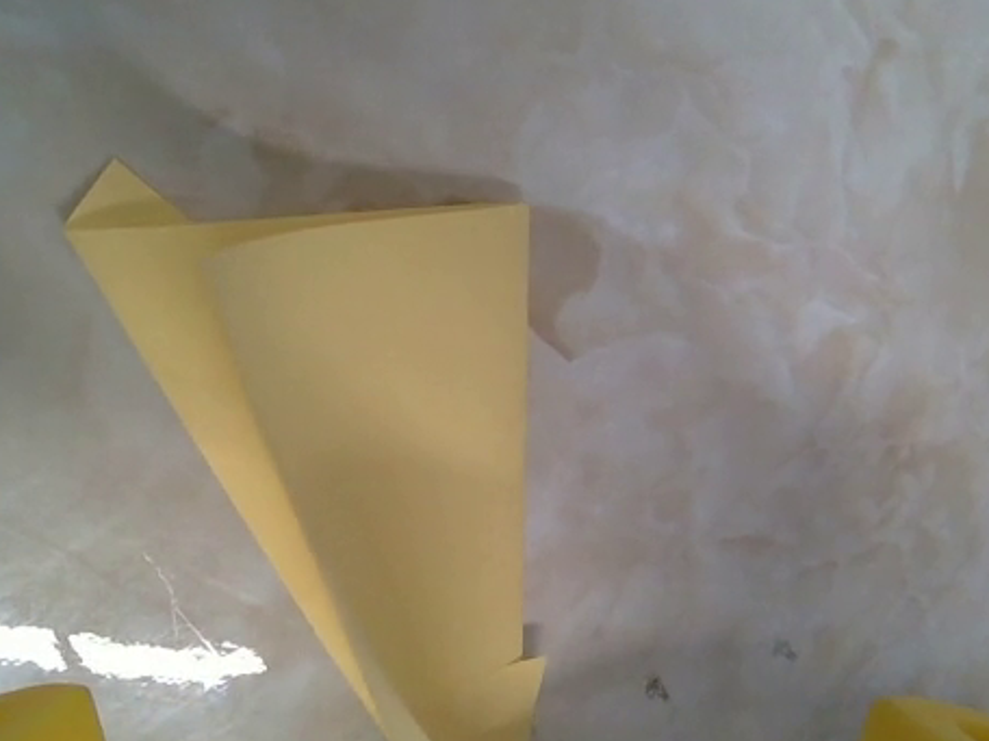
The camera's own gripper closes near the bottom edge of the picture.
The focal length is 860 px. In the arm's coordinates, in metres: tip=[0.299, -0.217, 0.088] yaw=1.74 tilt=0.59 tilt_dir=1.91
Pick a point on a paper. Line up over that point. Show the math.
Paper: at (337, 358)
Going straight down, the gripper lands at: (251, 491)
Offset right in the picture ~ 0.017 m
Offset up in the picture ~ 0.022 m
Picture right, in the arm's axes = (cos(yaw), sin(yaw)) = (cos(1.74), sin(1.74)) = (-0.168, 0.986)
Picture up, in the arm's axes = (-sin(yaw), cos(yaw)) = (-0.986, -0.168)
Move = offset right * picture right + offset up * picture up = 0.017 * (-0.168, 0.986) + 0.022 * (-0.986, -0.168) = (-0.025, 0.013) m
New position = tip + move = (0.299, -0.217) + (-0.025, 0.013) = (0.274, -0.204) m
Distance to move = sqrt((-0.025)**2 + 0.013**2) = 0.028 m
Lined up already (within 0.02 m)? 0.028 >= 0.02, so no
